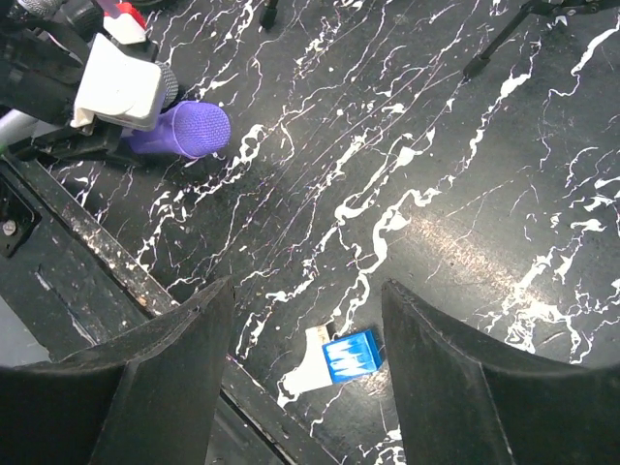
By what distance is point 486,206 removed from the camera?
324 mm

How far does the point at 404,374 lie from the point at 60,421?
0.088 metres

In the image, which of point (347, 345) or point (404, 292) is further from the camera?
point (347, 345)

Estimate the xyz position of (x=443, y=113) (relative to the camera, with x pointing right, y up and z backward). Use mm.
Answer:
(121, 112, -346)

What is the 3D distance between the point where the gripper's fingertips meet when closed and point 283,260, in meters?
0.223

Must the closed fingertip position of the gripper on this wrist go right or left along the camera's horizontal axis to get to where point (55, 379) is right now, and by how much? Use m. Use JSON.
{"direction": "left", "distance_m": 0.030}

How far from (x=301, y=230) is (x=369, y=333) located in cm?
11.6

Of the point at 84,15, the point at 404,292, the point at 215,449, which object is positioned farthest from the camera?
the point at 84,15

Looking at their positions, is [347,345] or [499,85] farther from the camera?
[499,85]

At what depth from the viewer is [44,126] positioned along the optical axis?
1.018 ft

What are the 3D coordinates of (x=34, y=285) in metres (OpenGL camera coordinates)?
(-0.338, -0.060, -0.460)

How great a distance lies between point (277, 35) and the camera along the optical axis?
1.345 ft

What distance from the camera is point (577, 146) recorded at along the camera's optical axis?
1.016 ft

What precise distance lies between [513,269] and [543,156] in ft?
0.325

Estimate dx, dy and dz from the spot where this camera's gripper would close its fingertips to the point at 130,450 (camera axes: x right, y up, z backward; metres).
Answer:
(-0.031, -0.019, 0.081)

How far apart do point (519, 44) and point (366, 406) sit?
0.348 metres

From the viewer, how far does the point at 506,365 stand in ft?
0.217

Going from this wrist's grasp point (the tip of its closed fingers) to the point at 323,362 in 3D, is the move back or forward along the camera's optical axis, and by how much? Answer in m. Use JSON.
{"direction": "forward", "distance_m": 0.163}

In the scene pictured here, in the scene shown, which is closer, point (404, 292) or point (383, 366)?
point (404, 292)

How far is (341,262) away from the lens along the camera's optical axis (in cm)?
35.4

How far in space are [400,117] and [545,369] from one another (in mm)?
328

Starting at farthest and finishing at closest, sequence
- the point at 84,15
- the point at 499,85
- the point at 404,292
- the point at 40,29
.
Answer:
1. the point at 84,15
2. the point at 499,85
3. the point at 40,29
4. the point at 404,292

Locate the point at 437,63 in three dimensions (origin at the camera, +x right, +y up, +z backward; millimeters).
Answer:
(119, 162, -354)

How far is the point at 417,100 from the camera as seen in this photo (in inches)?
13.97

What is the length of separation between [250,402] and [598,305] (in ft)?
1.008

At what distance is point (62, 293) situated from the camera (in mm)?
447

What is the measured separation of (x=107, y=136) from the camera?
293mm
